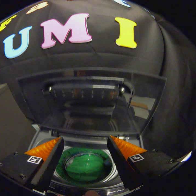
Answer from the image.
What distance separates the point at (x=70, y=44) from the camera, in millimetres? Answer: The depth is 463 millimetres.
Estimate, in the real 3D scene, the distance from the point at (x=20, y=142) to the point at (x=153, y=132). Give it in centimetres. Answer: Somewhere around 81 centimetres.
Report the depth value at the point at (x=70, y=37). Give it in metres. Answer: I'd estimate 0.43 metres.
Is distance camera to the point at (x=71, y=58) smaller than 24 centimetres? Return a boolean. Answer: False
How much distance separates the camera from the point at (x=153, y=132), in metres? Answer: The depth is 0.52 metres.
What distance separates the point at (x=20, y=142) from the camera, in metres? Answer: That's 0.19 metres.
